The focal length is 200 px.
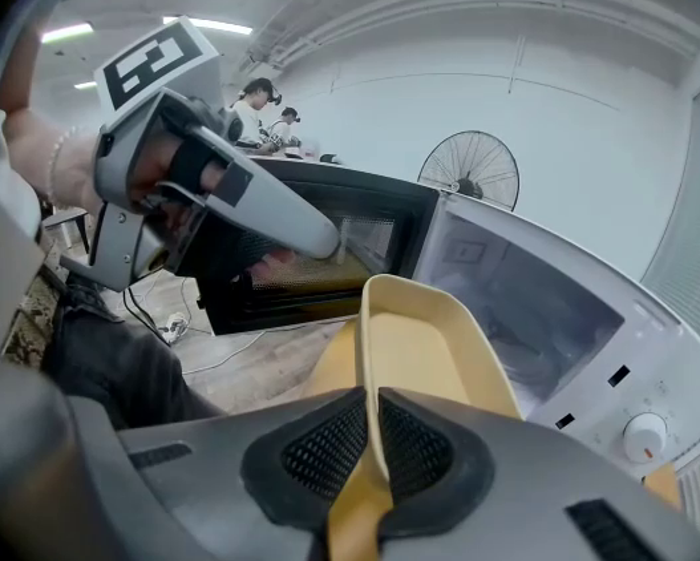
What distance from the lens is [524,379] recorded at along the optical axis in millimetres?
217

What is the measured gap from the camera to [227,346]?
109.9 cm

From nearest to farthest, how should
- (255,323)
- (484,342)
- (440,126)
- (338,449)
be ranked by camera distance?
(338,449) < (484,342) < (255,323) < (440,126)

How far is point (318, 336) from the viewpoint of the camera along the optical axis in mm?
1253

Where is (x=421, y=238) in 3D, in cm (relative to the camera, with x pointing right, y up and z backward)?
(12.2, 7.3, -32.6)

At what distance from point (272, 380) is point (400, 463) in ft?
3.53

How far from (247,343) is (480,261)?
49.33 inches

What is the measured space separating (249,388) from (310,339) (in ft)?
1.49

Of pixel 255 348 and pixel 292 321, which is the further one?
pixel 255 348

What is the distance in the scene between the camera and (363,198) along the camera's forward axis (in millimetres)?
281

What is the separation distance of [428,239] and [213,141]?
0.32m

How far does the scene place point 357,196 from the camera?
0.28 meters

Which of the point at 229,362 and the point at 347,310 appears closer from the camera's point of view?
the point at 347,310

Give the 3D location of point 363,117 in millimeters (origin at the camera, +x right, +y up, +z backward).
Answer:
(106, 1978, -2051)

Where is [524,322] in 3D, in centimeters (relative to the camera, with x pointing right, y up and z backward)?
(37.5, -9.2, -33.4)

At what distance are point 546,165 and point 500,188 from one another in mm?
416

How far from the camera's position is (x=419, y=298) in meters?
0.18

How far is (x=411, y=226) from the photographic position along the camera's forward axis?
317 millimetres

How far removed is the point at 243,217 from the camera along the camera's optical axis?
10.0cm

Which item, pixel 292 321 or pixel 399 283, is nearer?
pixel 399 283

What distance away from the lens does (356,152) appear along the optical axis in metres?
2.25

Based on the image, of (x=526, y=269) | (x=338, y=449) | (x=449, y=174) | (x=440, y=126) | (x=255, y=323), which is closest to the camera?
(x=338, y=449)

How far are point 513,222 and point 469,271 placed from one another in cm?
26.9
